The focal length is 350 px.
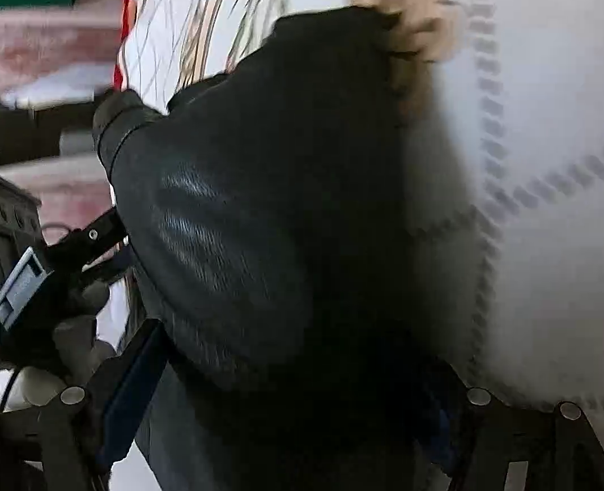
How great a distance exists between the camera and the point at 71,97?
4.579 ft

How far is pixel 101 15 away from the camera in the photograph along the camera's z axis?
114.1 cm

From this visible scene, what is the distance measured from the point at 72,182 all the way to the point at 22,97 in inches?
28.41

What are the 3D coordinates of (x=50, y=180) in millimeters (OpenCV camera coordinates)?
(-1609, -406, 1792)

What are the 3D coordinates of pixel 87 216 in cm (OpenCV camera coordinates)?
(-141.8, -18.4, 199.8)

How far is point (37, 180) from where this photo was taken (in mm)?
1734

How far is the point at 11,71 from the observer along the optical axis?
1.225 m

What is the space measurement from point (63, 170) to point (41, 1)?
1153 millimetres

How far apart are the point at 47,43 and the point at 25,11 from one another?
35.9 cm

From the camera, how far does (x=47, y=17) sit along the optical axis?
1.004m

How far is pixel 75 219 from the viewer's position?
1.958 meters

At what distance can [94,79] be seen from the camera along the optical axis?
1.434m

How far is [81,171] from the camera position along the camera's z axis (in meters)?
1.900

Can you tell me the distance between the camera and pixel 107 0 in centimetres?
112.6

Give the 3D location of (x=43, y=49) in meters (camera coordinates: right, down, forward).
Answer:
(-1.381, -1.054, 1.272)
